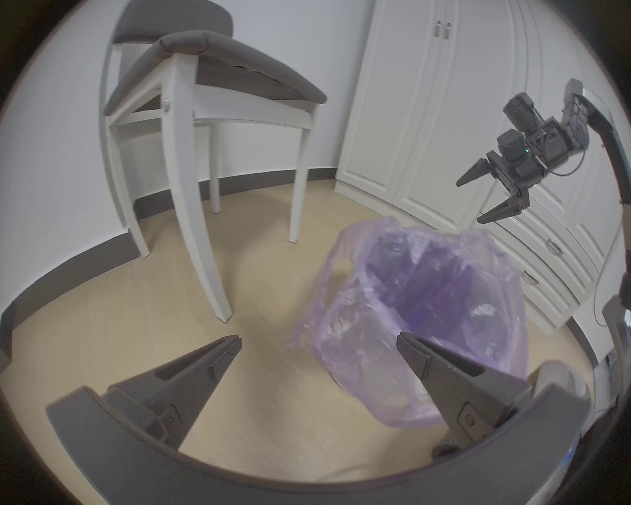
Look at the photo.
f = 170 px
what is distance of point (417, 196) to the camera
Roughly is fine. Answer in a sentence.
Point (417, 196) appears at a camera distance of 727mm.

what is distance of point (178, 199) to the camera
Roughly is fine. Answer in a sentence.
Point (178, 199) appears at a camera distance of 158mm.

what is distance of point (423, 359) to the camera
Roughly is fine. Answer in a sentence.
Point (423, 359) appears at a camera distance of 60mm.

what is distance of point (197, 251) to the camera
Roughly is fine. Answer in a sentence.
Point (197, 251) appears at a camera distance of 202mm.

